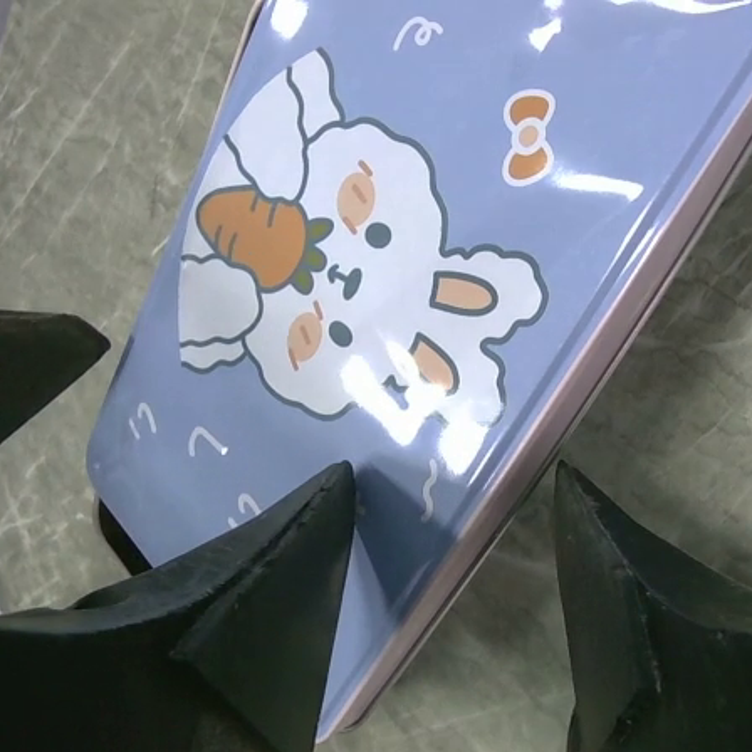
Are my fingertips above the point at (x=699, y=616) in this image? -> Yes
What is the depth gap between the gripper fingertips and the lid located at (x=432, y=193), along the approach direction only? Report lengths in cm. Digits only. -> 4.2
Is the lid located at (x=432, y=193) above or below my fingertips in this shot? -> Above
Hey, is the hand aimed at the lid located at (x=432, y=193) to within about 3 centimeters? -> No
